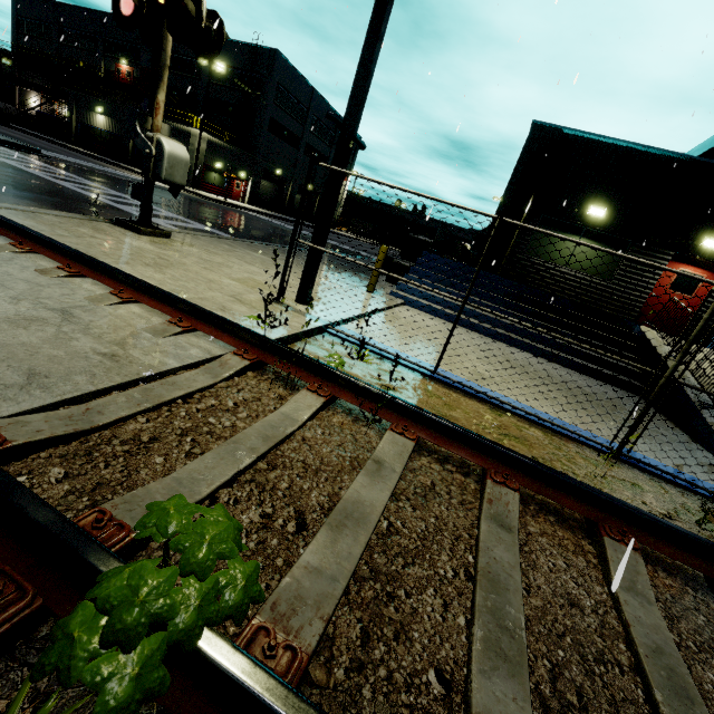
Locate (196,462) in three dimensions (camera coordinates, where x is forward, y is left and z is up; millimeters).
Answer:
(1886, 846, -557)

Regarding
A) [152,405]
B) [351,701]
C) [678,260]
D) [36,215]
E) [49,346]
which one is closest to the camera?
[351,701]

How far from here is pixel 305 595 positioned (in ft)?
4.53

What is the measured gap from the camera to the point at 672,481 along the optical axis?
4.08m

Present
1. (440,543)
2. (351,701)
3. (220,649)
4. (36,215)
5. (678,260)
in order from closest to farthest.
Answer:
(220,649) < (351,701) < (440,543) < (36,215) < (678,260)

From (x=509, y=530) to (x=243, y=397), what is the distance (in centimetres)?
200

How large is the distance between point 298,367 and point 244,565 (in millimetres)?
2130

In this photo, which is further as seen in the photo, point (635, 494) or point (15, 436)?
point (635, 494)

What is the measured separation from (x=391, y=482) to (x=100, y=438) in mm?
1648

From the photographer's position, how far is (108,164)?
30734 mm

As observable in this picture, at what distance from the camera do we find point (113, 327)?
9.71 ft

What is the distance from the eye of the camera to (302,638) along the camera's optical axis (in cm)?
121

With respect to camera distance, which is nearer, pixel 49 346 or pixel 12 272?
pixel 49 346

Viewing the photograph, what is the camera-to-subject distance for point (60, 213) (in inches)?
241

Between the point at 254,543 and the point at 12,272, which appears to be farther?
the point at 12,272

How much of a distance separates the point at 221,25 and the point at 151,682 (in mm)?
8201

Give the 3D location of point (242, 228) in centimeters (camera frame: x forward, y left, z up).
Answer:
(1680, 538, 606)

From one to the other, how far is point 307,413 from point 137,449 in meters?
1.10

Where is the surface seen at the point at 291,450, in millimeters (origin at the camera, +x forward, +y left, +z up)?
(2309, 422, -602)

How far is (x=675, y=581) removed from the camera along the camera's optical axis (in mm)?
2277

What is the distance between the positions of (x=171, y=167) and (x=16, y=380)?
577 centimetres

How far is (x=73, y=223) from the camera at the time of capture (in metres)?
5.84

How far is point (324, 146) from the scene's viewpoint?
49844 mm
